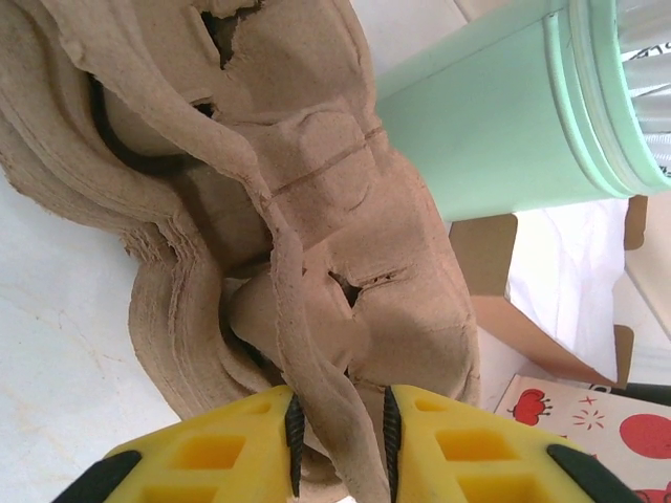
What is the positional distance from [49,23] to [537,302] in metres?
0.309

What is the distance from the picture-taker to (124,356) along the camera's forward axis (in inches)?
7.09

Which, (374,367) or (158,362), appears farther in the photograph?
(374,367)

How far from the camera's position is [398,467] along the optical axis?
0.245ft

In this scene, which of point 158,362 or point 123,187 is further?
point 158,362

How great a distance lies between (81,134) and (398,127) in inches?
6.21

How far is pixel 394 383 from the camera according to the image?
15.2cm

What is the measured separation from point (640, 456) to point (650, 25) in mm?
245

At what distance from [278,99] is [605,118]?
114 mm

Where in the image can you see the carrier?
[316, 241]

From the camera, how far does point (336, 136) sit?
118 mm

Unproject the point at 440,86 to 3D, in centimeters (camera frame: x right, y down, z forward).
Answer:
(4.9, -7.7, 19.2)

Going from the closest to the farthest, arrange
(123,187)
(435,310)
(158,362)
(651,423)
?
1. (123,187)
2. (158,362)
3. (435,310)
4. (651,423)

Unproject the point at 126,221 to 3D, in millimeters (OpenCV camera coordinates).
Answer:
(-59, -8, 116)

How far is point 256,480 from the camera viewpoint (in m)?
0.056

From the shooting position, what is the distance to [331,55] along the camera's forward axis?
12.6 cm

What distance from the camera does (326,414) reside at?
8.5 centimetres

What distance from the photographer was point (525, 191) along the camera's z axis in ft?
0.626
